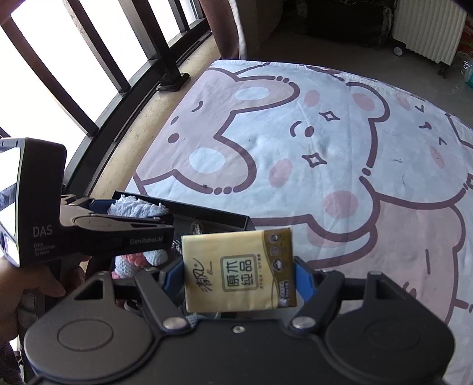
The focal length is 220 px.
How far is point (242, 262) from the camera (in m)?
0.12
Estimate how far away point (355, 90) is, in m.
0.34
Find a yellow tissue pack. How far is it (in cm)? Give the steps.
Position in the image: (240, 270)
Edges: (184, 275), (293, 267)
Apparent span = sqrt((293 - 184)^2 + (275 - 267)^2) = 109 px
Real span: about 6.4 cm
Distance from the camera = focal length * real span / apparent span = 220 * 6.4 / 109 = 12.9 cm
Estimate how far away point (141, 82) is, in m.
0.41
